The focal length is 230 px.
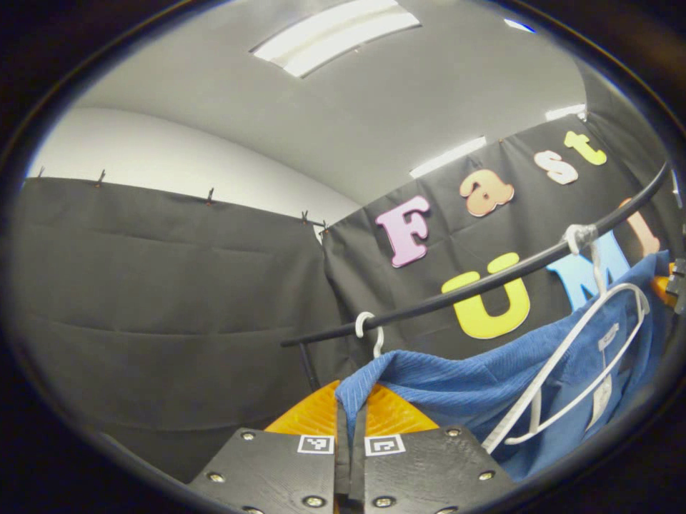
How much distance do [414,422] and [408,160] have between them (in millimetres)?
2972

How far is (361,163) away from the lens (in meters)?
2.551

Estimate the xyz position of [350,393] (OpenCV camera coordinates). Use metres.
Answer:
(0.004, 0.086, 0.105)

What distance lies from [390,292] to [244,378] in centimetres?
74.0

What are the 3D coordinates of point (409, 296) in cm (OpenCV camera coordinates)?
(28.5, 19.4, 94.4)

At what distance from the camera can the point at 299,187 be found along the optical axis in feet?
6.757

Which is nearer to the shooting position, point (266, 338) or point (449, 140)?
point (266, 338)

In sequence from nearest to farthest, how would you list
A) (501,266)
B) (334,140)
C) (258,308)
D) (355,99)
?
1. (501,266)
2. (258,308)
3. (355,99)
4. (334,140)

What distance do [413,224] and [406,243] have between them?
4.46 inches

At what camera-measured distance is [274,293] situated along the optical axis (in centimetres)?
98.3

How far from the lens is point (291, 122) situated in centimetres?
184.4

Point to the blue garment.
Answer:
[459,385]

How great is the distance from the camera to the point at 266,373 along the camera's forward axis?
28.83 inches

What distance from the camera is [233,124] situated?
168.9 cm

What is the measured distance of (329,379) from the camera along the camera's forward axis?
86.1cm

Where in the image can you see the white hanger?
(574,356)

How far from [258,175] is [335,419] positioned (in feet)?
6.471

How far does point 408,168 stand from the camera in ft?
8.760

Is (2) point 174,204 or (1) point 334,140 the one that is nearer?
(2) point 174,204
